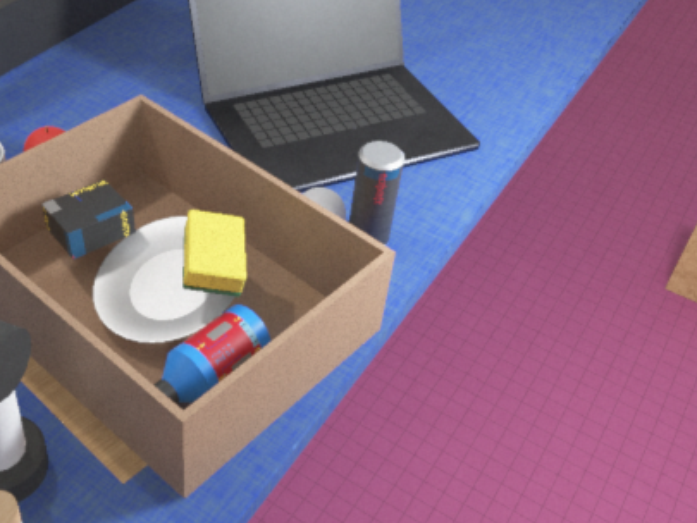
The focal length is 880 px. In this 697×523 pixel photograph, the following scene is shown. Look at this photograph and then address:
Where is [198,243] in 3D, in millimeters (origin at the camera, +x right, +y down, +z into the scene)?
(-158, -19, 921)

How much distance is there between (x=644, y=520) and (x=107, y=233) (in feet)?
3.827

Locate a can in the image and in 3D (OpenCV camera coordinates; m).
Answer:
(376, 190), at (0.031, -0.083, 1.029)

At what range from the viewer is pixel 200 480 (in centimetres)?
83.3

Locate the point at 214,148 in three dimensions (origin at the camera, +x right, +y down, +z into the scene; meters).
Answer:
(-0.158, -0.133, 1.027)

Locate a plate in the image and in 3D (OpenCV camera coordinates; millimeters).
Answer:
[152,286], at (-221, 28, 980)

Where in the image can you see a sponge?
[214, 253]

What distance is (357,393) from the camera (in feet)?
5.892

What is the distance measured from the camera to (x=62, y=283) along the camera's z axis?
998mm

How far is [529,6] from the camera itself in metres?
1.621

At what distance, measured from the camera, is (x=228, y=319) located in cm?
90.5

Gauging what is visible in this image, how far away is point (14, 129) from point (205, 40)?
0.299 m

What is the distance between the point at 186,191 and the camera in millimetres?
1112

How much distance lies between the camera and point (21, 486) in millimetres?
784

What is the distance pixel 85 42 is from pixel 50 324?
700 millimetres

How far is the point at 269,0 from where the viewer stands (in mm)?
1270
